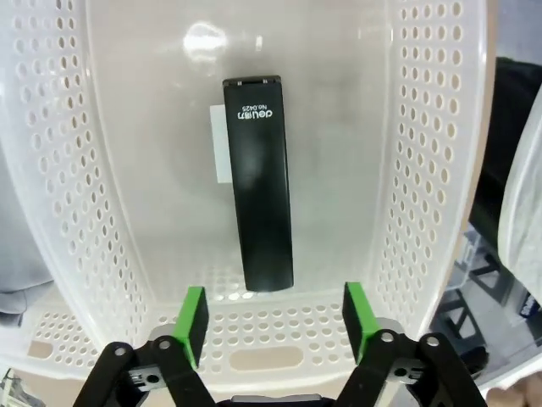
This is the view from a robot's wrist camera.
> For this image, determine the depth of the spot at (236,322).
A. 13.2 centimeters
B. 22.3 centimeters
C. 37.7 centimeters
B. 22.3 centimeters
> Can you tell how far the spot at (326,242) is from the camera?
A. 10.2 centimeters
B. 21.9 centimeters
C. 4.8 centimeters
B. 21.9 centimeters
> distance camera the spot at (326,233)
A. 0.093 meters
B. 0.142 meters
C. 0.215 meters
C. 0.215 meters
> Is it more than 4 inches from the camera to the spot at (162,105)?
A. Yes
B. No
A. Yes
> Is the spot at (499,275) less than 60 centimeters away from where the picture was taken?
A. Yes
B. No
B. No
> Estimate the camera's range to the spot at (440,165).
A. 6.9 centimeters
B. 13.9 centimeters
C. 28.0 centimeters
B. 13.9 centimeters
